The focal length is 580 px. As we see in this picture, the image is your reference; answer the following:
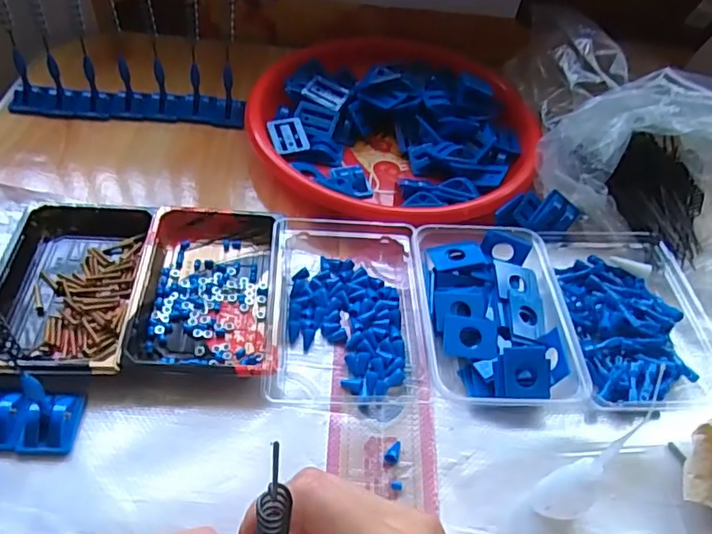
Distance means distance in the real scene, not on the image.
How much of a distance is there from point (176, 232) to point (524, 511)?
35.0 cm

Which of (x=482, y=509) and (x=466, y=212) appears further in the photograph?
(x=466, y=212)

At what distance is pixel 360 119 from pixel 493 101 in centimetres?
15.4

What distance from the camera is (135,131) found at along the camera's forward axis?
2.030 feet

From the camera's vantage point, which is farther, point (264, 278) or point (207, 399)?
point (264, 278)

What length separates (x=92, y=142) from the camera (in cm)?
60.3

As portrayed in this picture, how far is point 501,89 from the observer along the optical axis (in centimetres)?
64.7

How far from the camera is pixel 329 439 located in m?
0.400

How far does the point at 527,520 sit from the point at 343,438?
13.2 cm

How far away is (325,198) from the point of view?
1.744 ft

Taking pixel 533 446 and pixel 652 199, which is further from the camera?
pixel 652 199

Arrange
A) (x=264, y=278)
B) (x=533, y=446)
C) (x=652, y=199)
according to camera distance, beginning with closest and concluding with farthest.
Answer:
1. (x=533, y=446)
2. (x=264, y=278)
3. (x=652, y=199)

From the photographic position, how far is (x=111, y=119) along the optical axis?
617 mm

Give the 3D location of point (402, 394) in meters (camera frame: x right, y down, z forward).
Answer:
(0.035, 0.094, 0.428)

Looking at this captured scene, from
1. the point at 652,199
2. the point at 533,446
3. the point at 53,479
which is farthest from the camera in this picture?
the point at 652,199

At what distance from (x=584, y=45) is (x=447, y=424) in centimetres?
40.9

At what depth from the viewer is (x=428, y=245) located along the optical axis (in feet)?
1.620

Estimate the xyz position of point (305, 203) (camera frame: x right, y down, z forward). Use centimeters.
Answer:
(-4.8, -6.0, 54.1)

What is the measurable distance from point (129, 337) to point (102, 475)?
0.094 meters

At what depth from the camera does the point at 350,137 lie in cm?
62.0

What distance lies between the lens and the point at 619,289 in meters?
0.493

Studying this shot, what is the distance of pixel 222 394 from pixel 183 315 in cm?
7.6

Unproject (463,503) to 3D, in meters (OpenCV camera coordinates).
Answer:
(0.070, 0.155, 0.378)
